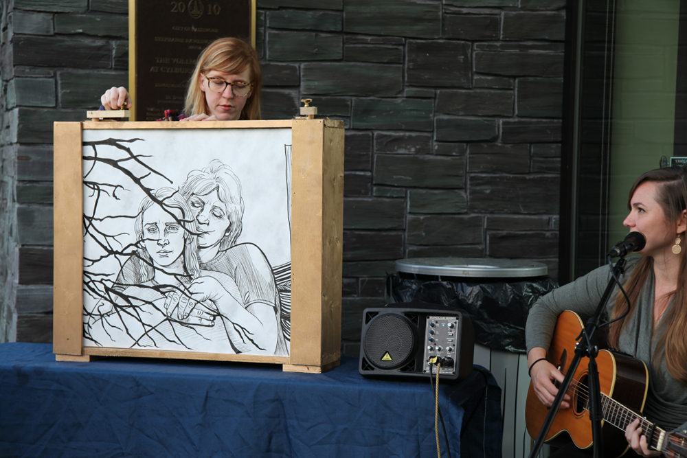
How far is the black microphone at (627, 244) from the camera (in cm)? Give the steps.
Edge pixels: (607, 254), (645, 240)
Real size parallel to the image plane: about 10.8 cm
Apparent size = sqrt((645 - 607)^2 + (254 - 240)^2) = 40 px
Focal length: about 1730 px
Distance from the camera = focal length * real size / apparent size = 1730 * 10.8 / 40 = 467.1 cm
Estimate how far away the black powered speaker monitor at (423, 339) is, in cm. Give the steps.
Edge pixels: (360, 339), (473, 345)
Real size parallel to the image plane: about 30.4 cm
Apparent size = sqrt((473 - 360)^2 + (345 - 339)^2) = 113 px
Distance from the camera = focal length * real size / apparent size = 1730 * 30.4 / 113 = 465.4 cm
